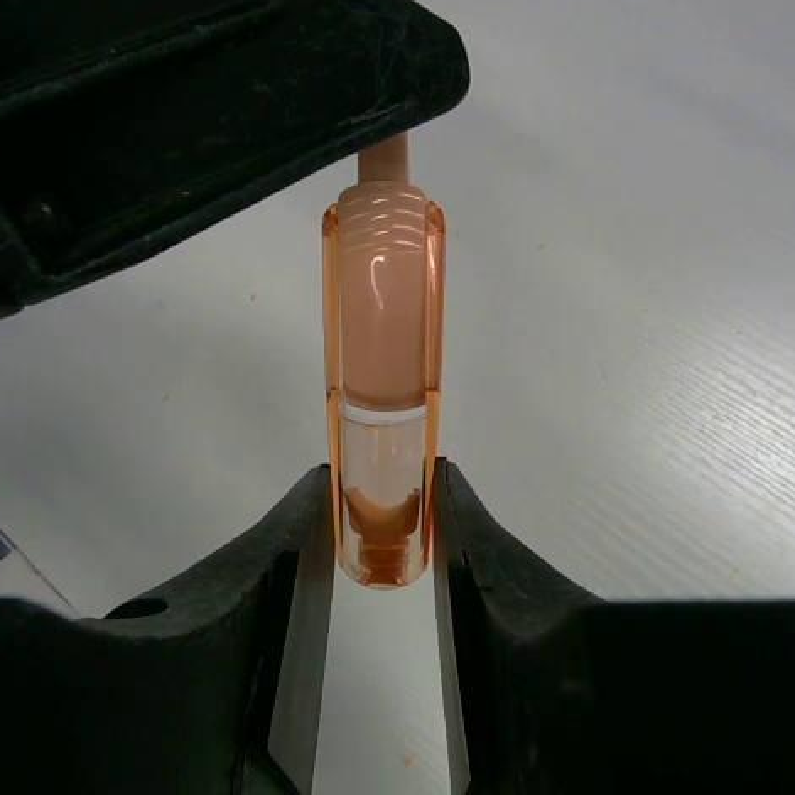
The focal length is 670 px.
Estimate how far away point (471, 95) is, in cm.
31.6
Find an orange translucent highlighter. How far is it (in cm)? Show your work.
Pixel: (383, 233)
Endpoints: (326, 362), (441, 362)
Apparent size = 441 − 326 = 115 px
Physical size ≈ 2.5 cm
Depth = focal length × physical size / apparent size = 670 × 2.5 / 115 = 14.6 cm
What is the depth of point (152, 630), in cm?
6.0
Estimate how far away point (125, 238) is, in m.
0.10
